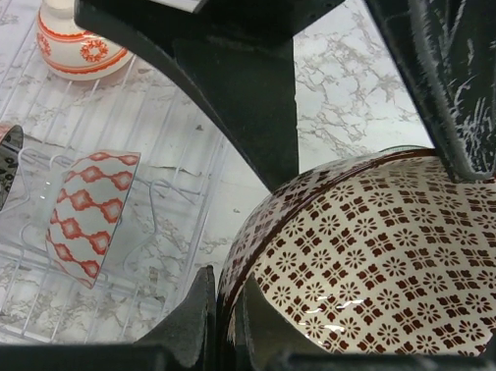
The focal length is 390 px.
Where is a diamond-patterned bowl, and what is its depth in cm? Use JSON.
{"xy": [90, 222], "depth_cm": 25.7}
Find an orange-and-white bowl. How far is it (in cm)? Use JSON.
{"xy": [81, 45], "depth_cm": 38.3}
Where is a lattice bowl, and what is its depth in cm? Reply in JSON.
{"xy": [374, 267], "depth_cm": 16.7}
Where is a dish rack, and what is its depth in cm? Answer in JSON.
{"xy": [149, 109], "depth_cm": 42.4}
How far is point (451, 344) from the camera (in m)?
0.156
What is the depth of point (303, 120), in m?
0.407
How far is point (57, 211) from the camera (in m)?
0.263
